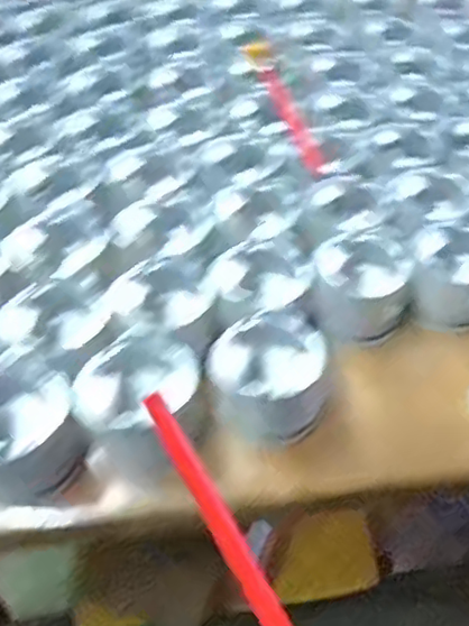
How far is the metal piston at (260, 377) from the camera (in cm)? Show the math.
Opposite edges: (270, 310), (270, 444)
Real size ≈ 11.9 cm
Apparent size = 444 - 310 = 134 px
Focal length ≈ 670 px
Distance = focal length · real size / apparent size = 670 · 11.9 / 134 = 59.5 cm
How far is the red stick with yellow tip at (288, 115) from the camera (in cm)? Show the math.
Opposite edges: (250, 43), (322, 173)
Real size ≈ 18.3 cm
Apparent size = √((322 - 250)² + (173 - 43)²) = 149 px
Distance = focal length · real size / apparent size = 670 · 18.3 / 149 = 82.3 cm
